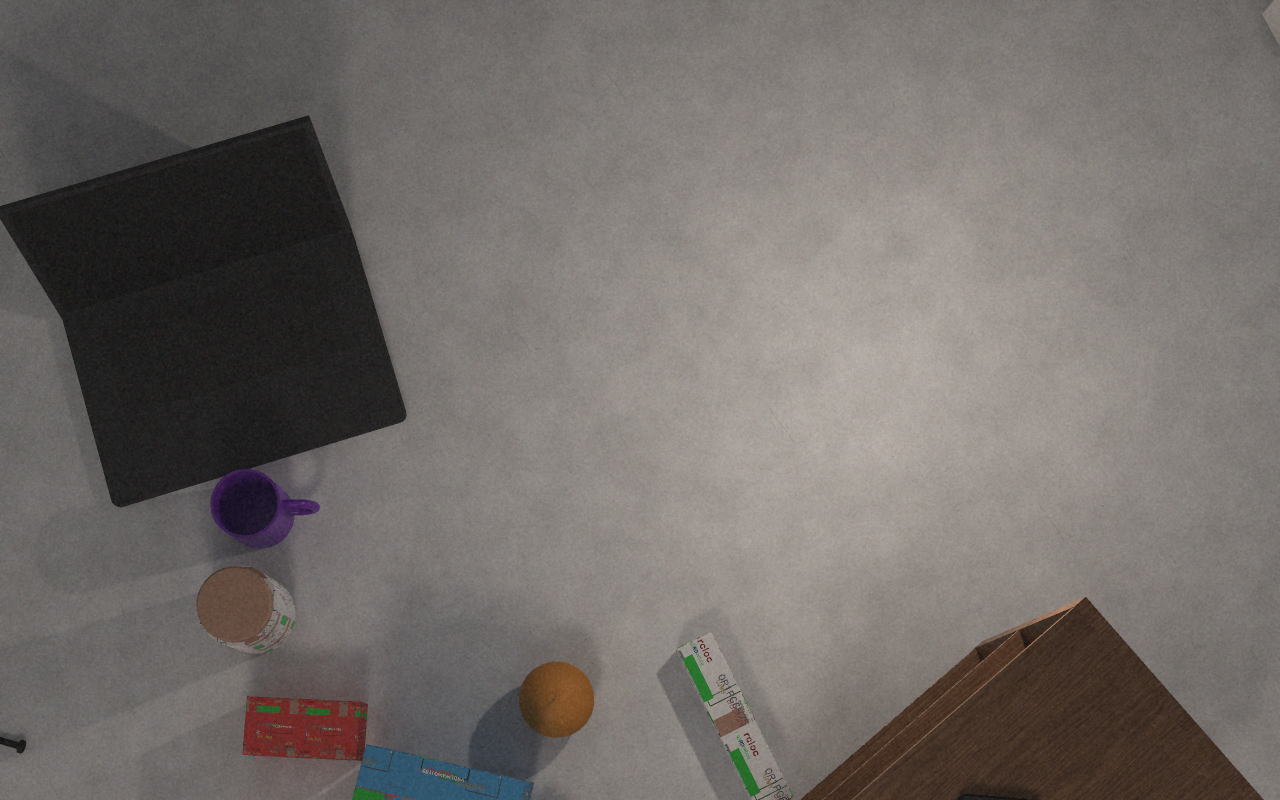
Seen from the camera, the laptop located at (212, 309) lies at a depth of 8.2 ft.
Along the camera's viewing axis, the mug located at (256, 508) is 8.1 ft out.
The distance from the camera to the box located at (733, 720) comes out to 7.9 ft.
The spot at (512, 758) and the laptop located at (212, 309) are 2.0 ft apart.
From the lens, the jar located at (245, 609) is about 7.6 ft away.
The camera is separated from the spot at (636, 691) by 8.0 ft.
